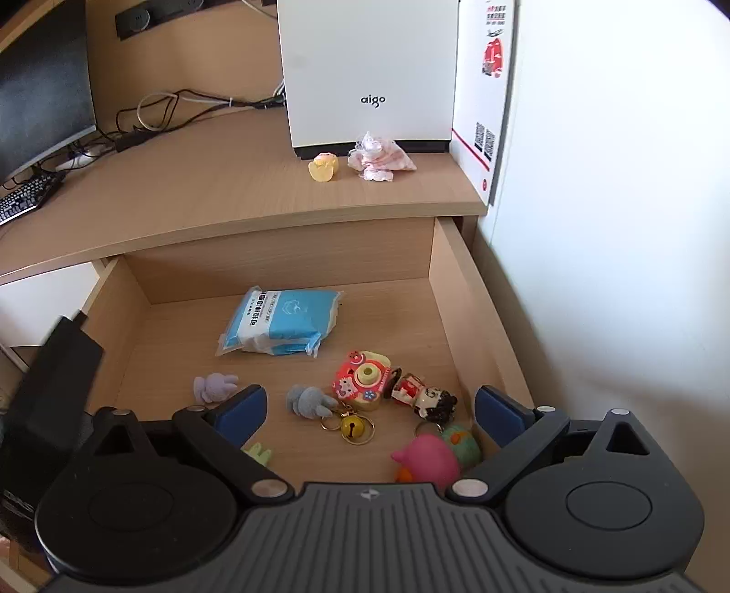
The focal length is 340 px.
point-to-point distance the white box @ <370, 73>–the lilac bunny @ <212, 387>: 424 mm
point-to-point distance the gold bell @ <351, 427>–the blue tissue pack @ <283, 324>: 131 mm
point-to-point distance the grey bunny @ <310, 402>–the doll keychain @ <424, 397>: 110 mm
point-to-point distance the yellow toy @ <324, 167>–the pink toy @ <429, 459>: 353 mm
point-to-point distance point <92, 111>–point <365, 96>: 755 mm
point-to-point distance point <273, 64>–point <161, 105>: 335 mm
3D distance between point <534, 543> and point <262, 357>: 384 mm
